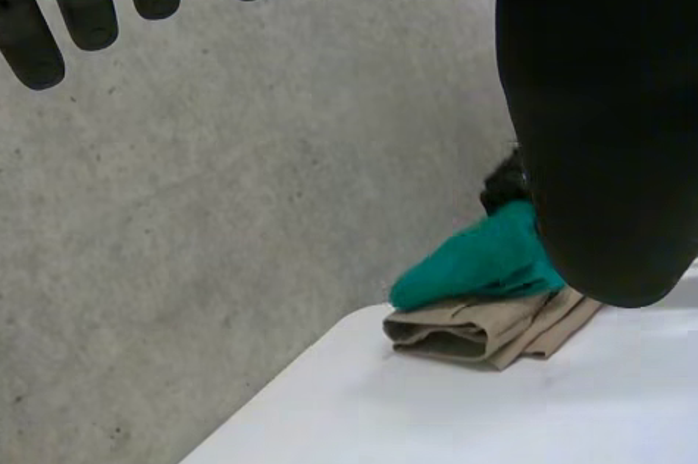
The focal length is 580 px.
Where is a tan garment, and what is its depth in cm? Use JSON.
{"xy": [494, 331], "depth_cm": 53.7}
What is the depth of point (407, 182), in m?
1.15
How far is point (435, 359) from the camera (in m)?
0.64
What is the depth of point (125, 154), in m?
0.73
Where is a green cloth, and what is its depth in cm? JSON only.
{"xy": [497, 257], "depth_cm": 55.1}
